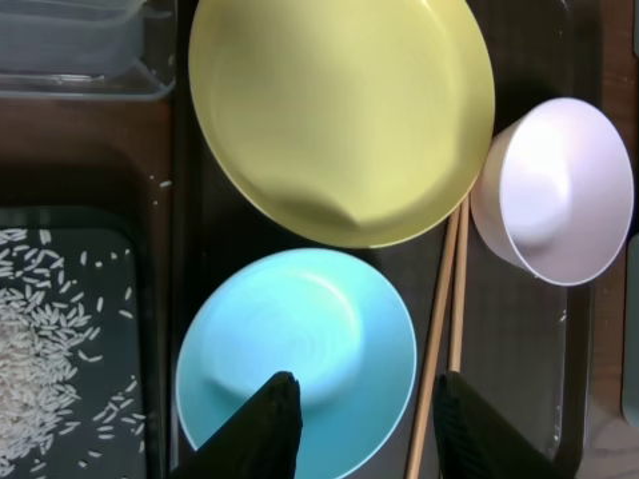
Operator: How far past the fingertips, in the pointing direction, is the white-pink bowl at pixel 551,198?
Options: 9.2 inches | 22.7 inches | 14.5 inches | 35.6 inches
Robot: 9.2 inches
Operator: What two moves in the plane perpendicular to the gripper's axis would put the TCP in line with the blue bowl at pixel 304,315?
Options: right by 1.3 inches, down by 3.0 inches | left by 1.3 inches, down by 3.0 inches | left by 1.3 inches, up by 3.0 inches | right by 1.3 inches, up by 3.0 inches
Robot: left by 1.3 inches, down by 3.0 inches
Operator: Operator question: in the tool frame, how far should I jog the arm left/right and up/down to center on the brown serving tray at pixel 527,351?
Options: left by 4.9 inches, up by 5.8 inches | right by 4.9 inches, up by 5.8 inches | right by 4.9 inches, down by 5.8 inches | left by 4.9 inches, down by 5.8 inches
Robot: right by 4.9 inches, down by 5.8 inches
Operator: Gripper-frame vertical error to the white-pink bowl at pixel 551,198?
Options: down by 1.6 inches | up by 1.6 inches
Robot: down by 1.6 inches
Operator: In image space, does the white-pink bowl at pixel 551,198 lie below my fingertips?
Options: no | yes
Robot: no
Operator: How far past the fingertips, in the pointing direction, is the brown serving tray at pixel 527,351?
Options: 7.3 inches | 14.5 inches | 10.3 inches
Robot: 7.3 inches
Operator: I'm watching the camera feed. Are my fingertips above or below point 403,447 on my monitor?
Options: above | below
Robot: above
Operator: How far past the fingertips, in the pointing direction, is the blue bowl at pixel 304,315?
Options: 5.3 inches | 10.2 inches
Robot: 5.3 inches
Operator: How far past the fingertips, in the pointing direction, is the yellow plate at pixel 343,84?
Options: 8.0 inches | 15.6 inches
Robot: 8.0 inches
